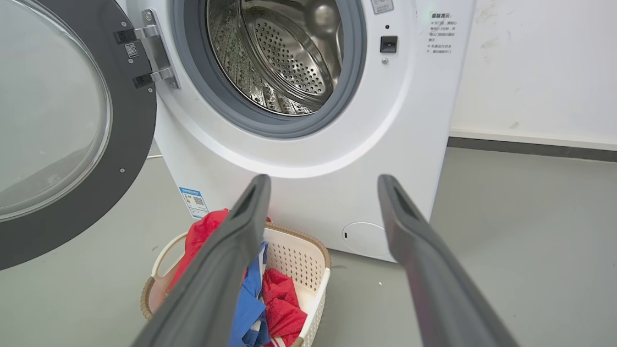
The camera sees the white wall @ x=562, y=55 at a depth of seven hundred twenty-four millimetres.
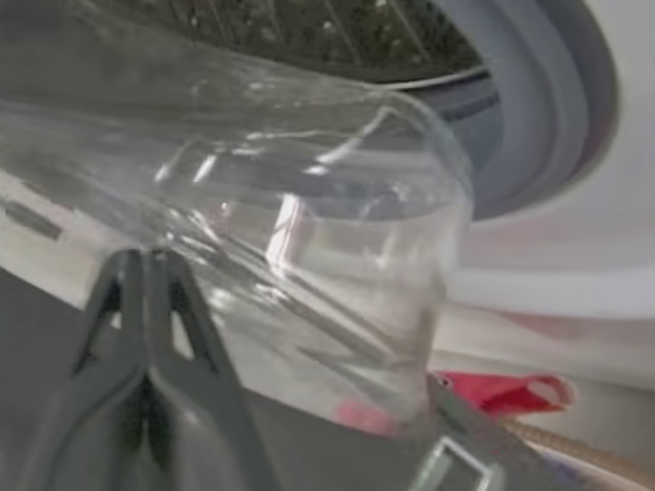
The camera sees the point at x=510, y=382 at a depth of five hundred seventy-three millimetres.
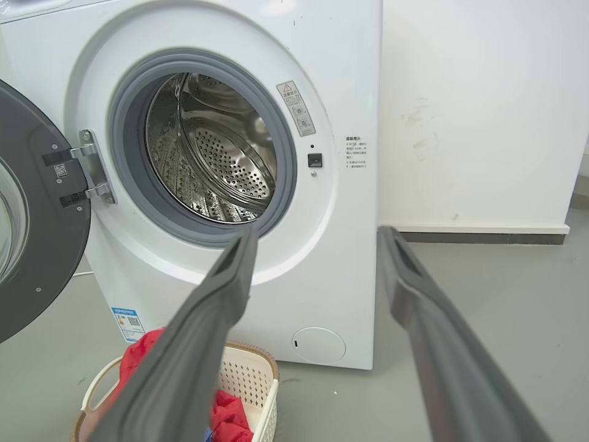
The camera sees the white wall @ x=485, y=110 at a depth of eight hundred seventy-five millimetres.
